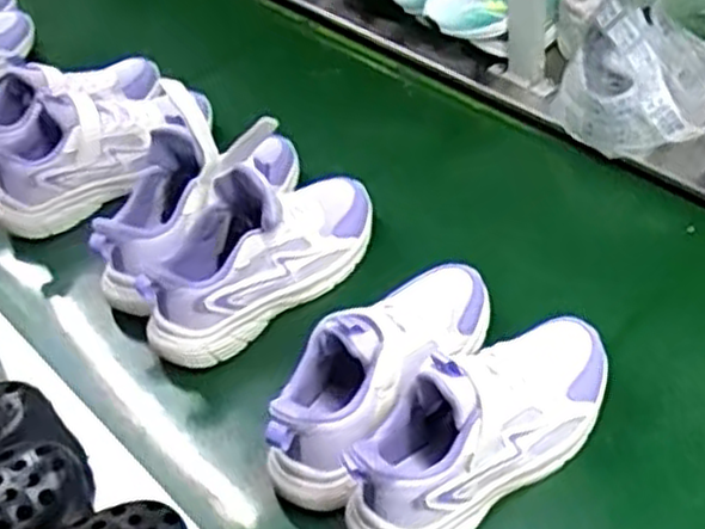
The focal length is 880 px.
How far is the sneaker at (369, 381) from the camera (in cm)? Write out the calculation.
Edge pixels: (470, 266), (276, 493)
Physical span across the view ≈ 24.4 cm
Span in pixels = √((470 - 276)² + (493 - 266)²) = 299 px
Distance = focal length · physical span / span in pixels = 880 · 24.4 / 299 = 71.8 cm
